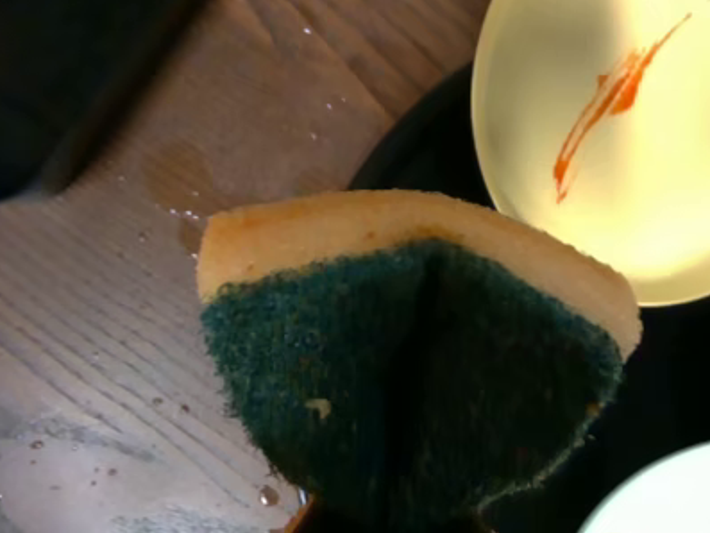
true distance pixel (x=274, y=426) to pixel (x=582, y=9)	251 mm
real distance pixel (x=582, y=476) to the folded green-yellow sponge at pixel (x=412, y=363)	247 mm
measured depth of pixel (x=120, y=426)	257 mm
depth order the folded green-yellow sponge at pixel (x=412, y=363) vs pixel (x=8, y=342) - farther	Pixel (x=8, y=342)
